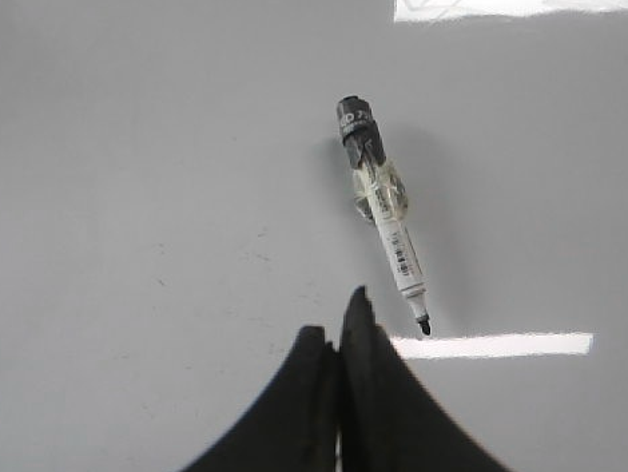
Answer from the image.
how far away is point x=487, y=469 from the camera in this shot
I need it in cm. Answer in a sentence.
It's about 7cm away.
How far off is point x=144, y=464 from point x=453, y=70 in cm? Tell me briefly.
Roughly 29cm.
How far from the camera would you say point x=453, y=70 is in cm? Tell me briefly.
40cm or so.
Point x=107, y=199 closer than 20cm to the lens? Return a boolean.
false
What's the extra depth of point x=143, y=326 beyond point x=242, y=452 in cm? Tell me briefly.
30cm behind.
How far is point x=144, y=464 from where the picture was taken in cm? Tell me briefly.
36cm or so.
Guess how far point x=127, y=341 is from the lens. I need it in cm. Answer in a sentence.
The depth is 37cm.
